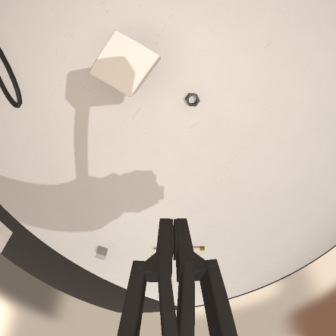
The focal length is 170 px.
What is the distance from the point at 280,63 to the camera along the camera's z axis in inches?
5.42

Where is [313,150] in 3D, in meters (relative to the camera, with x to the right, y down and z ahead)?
(0.236, -0.029, 0.199)

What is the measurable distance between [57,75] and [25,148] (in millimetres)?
122

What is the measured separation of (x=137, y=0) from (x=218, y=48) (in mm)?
95

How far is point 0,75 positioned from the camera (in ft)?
0.392

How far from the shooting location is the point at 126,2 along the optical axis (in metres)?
0.103

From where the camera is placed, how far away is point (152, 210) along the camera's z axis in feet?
0.816

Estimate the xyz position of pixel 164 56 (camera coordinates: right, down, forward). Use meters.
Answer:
(-0.002, -0.110, 0.139)

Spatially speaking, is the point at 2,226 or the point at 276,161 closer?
the point at 276,161

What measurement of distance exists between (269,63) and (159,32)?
12.3cm

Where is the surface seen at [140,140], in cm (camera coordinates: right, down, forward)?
(-3.2, -3.2, 18.7)

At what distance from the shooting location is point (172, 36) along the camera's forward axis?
0.419 ft

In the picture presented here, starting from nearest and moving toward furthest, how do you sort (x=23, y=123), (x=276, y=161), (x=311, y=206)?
(x=23, y=123), (x=276, y=161), (x=311, y=206)

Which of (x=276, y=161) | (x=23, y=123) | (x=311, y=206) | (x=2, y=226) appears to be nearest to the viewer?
(x=23, y=123)

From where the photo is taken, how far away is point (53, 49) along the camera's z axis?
0.120 metres

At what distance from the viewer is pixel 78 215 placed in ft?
0.835

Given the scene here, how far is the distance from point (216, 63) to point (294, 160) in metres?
0.184

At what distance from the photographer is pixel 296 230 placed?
0.322m

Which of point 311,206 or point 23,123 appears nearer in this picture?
point 23,123

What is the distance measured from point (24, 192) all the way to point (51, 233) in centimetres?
12.3

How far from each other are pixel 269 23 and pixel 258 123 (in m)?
0.124

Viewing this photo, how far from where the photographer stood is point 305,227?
0.321 metres
